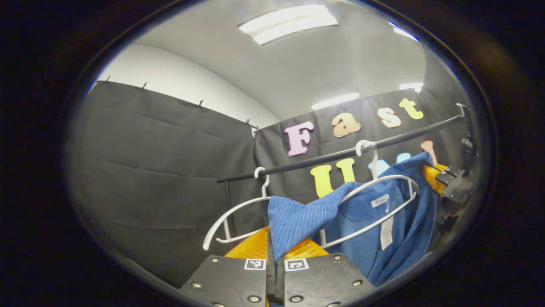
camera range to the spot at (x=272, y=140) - 136.8cm
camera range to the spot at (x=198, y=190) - 81.1cm
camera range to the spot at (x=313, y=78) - 215.2cm
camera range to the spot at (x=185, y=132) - 89.7cm
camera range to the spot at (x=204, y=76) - 155.2cm
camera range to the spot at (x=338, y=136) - 100.8cm
